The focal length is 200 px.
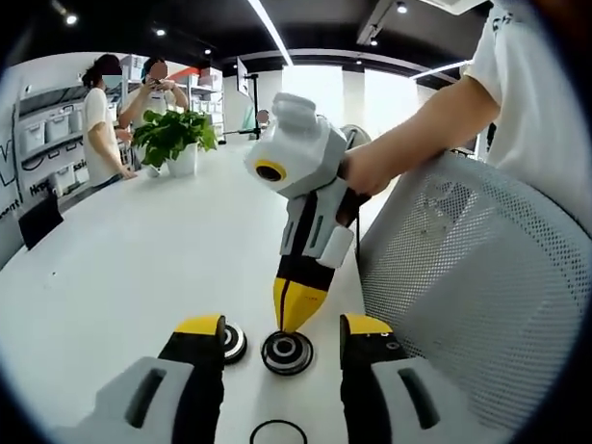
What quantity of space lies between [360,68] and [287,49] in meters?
2.323

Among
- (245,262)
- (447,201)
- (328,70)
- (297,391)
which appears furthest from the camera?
(328,70)

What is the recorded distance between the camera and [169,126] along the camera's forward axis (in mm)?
597

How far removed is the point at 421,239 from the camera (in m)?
0.207

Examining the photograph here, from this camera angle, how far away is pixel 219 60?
388.9 cm

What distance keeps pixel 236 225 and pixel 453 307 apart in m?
0.363

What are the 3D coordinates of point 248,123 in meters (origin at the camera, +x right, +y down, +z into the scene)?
(-0.511, -1.082, 2.011)

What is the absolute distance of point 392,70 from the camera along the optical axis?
14.209ft

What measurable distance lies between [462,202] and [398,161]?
0.088 metres

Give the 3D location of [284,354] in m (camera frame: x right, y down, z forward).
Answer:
(-0.009, 0.112, 0.145)

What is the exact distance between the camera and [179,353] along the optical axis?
2.35 inches

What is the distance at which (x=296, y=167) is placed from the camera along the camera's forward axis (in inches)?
6.01

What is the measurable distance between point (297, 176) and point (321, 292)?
0.316ft

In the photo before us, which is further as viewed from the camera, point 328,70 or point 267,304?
point 328,70

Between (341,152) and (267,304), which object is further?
(267,304)

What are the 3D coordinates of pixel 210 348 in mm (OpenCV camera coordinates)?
(-36, 53, 68)

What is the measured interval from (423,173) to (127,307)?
43.2 centimetres

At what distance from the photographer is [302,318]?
6.24 inches

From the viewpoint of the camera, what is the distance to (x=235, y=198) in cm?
49.7

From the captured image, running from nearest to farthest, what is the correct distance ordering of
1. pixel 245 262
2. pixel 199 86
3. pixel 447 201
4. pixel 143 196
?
pixel 447 201
pixel 245 262
pixel 143 196
pixel 199 86

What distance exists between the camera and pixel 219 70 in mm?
4147

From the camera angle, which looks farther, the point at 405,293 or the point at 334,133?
the point at 405,293

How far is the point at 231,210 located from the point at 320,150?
13.15 inches
